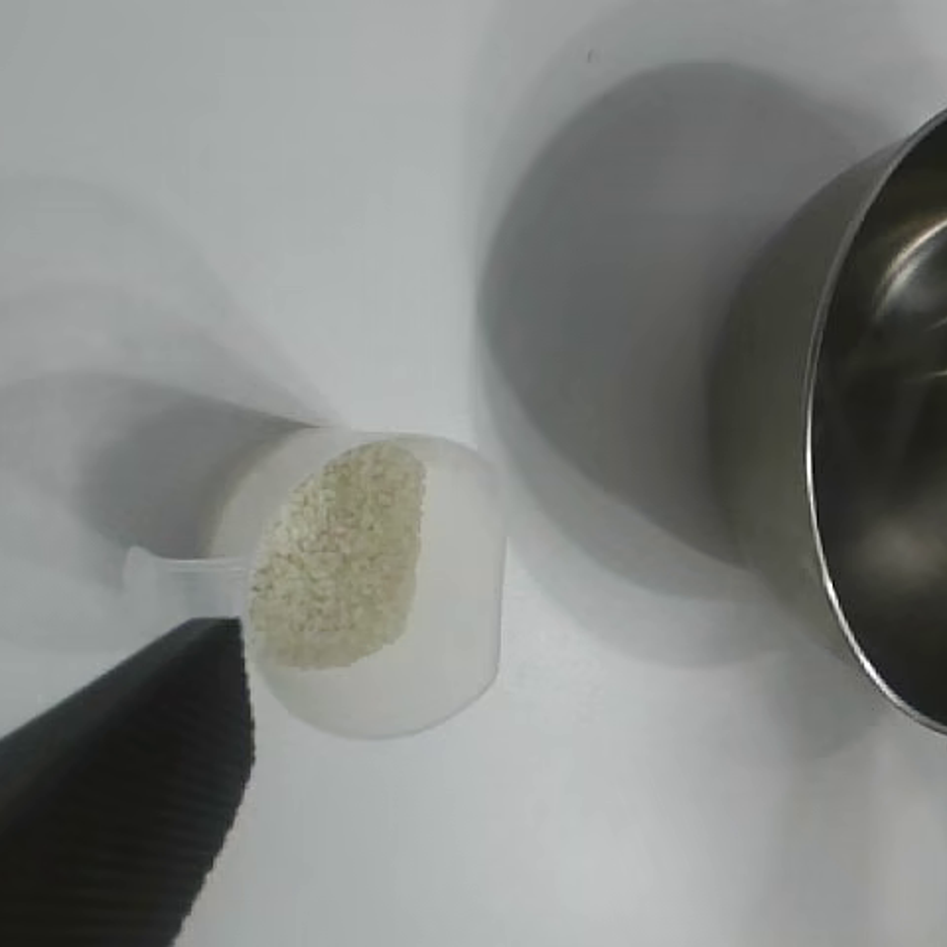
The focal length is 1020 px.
**8.4 inches of clearance, enough for the scoop seen at column 427, row 675?**
yes

